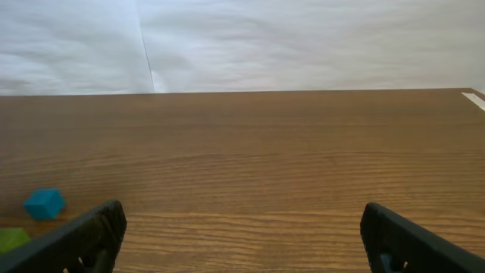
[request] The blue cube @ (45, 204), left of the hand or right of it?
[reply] left
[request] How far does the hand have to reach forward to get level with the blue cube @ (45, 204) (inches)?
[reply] 5.9
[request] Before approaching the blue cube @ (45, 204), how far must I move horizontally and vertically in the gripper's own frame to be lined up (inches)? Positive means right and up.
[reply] (-9.6, -5.5)
